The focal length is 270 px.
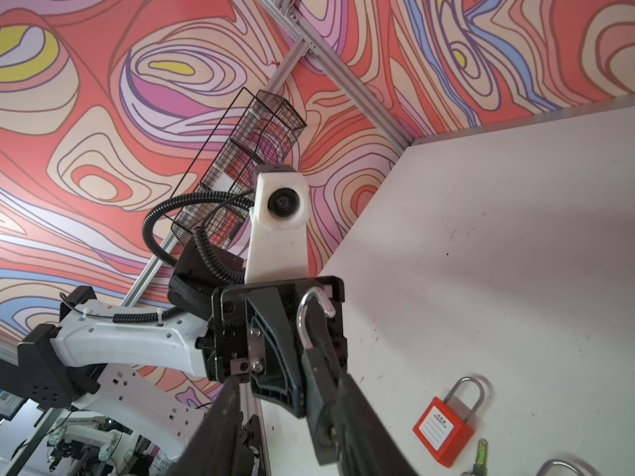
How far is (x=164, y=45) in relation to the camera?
0.584m

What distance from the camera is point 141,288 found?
65.1 cm

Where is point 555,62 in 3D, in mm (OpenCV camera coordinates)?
(334, -234, 429)

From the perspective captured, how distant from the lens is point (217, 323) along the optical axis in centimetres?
19.1

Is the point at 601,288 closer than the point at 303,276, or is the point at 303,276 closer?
the point at 303,276

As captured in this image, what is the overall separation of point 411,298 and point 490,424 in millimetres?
185

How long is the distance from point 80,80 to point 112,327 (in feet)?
1.904

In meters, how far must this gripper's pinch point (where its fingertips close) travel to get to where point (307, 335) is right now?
0.052

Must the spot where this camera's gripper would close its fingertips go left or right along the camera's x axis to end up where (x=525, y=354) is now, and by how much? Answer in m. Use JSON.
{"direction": "right", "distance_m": 0.224}

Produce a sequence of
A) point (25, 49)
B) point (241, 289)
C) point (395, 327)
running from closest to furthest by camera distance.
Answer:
1. point (241, 289)
2. point (395, 327)
3. point (25, 49)

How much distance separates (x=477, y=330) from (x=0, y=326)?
101.6 cm

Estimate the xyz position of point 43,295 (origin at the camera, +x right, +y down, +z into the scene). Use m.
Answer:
(-0.691, 0.137, 0.591)

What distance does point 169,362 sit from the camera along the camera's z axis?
11.17 inches

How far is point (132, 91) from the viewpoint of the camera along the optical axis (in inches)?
22.71

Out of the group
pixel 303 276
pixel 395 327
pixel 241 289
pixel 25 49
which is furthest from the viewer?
pixel 25 49

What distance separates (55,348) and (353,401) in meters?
0.369

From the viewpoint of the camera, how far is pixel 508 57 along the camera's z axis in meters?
0.461

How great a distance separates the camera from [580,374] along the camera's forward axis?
0.879ft

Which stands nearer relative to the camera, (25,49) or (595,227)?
(595,227)

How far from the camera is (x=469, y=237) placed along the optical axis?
44.0cm

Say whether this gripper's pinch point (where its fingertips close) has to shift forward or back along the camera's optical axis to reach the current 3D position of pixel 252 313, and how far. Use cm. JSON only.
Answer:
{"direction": "forward", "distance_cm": 8.4}

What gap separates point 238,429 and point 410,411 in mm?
332

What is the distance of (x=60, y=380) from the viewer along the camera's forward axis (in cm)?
26.8

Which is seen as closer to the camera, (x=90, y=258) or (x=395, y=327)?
(x=395, y=327)

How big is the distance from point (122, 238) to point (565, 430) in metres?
0.811

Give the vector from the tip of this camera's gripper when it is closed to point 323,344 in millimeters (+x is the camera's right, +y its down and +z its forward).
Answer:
(15, 1, 46)

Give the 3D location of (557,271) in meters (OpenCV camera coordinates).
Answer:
(0.258, 0.034, 0.328)
